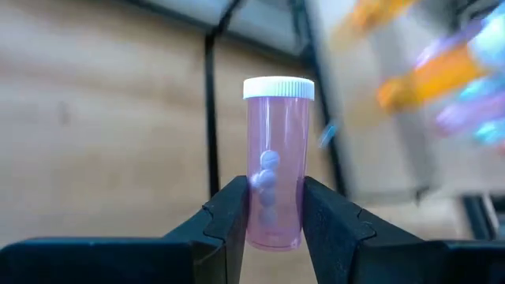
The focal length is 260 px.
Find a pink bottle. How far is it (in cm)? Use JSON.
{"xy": [279, 95], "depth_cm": 9.3}
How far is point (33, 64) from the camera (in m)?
0.190
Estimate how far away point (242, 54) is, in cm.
31.7
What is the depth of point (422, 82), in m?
0.150
